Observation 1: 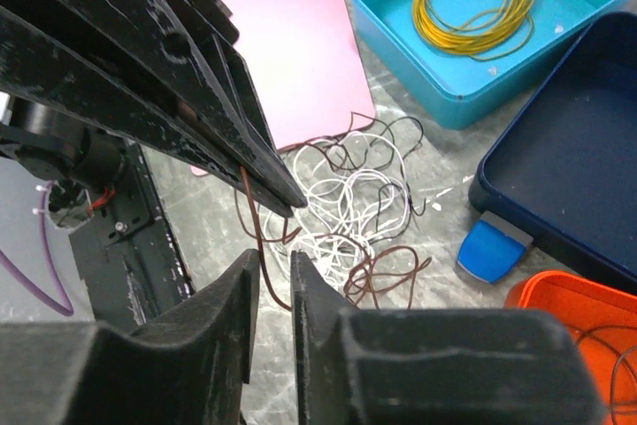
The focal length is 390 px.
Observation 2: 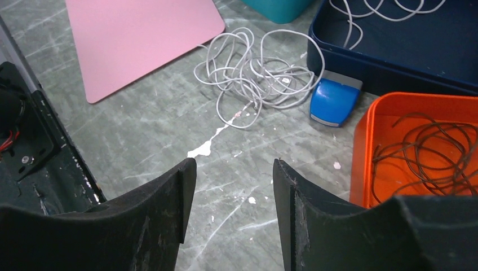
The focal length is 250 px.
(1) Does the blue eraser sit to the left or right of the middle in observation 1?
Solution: right
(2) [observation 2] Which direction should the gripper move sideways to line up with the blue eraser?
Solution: right
